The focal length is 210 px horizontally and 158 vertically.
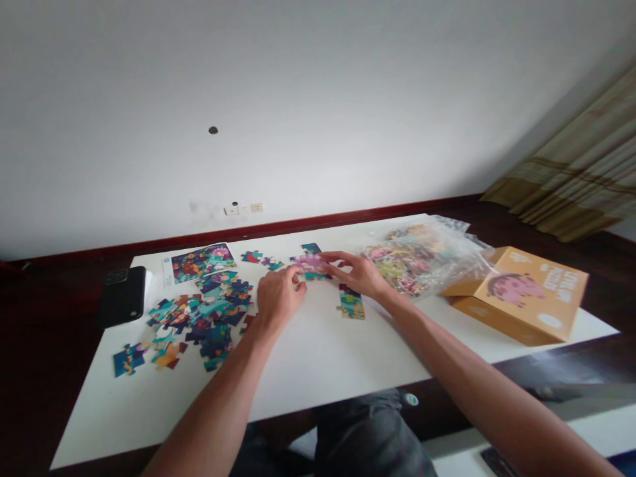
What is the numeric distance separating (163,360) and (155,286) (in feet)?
0.67

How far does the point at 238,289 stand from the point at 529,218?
2429mm

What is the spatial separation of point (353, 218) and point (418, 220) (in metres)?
1.41

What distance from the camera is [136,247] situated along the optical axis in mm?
1289

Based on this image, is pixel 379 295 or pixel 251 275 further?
pixel 251 275

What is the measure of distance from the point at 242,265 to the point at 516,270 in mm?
564

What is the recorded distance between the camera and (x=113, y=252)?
124.3cm

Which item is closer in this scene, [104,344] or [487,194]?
[104,344]

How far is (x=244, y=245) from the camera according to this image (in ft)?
1.80

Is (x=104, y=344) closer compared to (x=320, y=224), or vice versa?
(x=104, y=344)

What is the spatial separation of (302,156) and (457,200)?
64.14 inches

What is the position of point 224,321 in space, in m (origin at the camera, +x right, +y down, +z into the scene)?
(-0.182, 0.216, 0.372)

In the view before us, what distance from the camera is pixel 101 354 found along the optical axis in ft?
0.95

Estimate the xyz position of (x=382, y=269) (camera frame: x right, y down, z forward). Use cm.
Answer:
(13.7, 9.4, 51.2)

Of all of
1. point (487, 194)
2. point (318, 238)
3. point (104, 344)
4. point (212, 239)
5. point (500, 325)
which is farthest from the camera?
point (487, 194)

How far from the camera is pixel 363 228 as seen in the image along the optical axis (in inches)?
25.54

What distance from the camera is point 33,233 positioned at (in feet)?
3.29

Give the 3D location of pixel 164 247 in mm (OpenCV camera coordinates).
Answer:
(-1241, 96, 1426)

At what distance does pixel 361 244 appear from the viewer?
0.59m

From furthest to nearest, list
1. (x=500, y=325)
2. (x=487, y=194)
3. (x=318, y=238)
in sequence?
(x=487, y=194) → (x=318, y=238) → (x=500, y=325)

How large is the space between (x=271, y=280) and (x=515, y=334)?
1.395 ft

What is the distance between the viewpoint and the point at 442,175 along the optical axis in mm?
1857

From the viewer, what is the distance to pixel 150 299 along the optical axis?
15.01 inches
